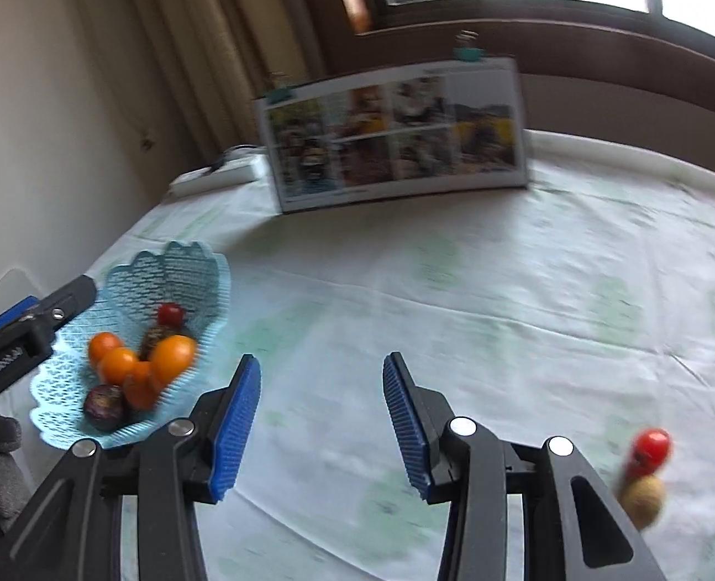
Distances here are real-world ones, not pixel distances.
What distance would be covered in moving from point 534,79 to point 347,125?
476mm

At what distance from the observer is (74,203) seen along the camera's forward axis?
58.5 centimetres

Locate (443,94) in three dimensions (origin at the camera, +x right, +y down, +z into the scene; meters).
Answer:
(0.092, -0.196, 0.297)

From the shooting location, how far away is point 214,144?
81.1 centimetres

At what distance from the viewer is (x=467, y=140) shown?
0.32 m

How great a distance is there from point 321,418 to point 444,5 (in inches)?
33.40

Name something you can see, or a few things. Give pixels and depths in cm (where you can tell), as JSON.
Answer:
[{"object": "small red cherry tomato", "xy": [652, 448]}, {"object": "pale green-patterned tablecloth", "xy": [490, 297], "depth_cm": 23.5}, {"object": "small tan oval fruit", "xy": [645, 501]}]

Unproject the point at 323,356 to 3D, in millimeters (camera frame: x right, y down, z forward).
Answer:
(-23, 46, 231)

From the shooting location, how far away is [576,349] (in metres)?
0.19

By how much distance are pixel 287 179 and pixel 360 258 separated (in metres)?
0.15

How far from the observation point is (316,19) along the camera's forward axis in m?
0.61

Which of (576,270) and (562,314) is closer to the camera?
(562,314)

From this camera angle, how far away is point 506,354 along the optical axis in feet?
0.66

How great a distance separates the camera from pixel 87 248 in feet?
2.11

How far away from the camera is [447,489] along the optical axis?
67mm

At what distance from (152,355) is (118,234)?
72.9cm

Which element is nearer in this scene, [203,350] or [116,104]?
[203,350]

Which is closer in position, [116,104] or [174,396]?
[174,396]
